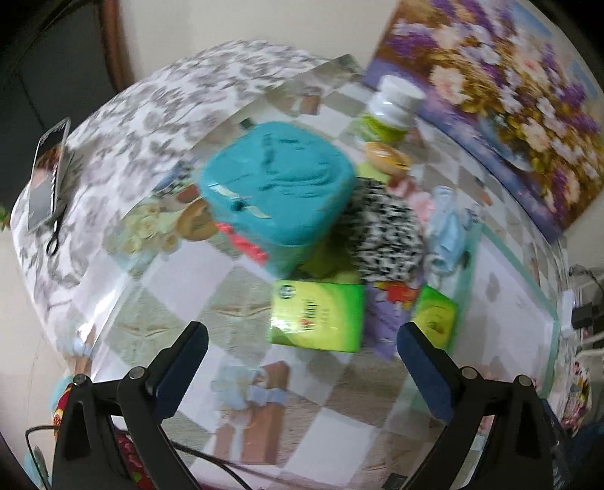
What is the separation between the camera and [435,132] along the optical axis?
12.77 inches

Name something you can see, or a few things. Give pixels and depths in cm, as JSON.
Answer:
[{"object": "blue face mask", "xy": [447, 234], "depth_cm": 19.8}, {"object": "leopard-print scrunchie", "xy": [385, 238], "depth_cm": 15.7}, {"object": "teal box", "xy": [279, 181], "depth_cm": 11.8}, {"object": "white-capped bottle", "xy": [393, 109], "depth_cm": 19.4}]

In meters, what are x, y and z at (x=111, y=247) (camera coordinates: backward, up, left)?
(-0.162, 0.010, 0.177)

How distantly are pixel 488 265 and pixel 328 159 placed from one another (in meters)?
0.262

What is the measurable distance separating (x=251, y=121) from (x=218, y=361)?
264 mm

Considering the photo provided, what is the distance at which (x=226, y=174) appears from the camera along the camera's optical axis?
0.380 ft

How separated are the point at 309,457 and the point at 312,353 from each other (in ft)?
0.305

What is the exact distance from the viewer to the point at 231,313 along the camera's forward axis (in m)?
0.173

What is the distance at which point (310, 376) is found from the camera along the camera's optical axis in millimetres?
165

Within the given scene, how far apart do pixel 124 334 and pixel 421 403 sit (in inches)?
10.76

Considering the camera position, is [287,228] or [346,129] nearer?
[287,228]

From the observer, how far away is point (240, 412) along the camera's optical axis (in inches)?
5.70

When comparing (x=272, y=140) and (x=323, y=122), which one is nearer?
(x=272, y=140)

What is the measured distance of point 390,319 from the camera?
171mm

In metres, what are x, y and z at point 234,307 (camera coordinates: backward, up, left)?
(-0.175, -0.039, 0.052)

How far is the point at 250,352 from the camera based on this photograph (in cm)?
16.5

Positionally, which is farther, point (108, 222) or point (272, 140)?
point (108, 222)

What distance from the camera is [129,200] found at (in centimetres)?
19.0
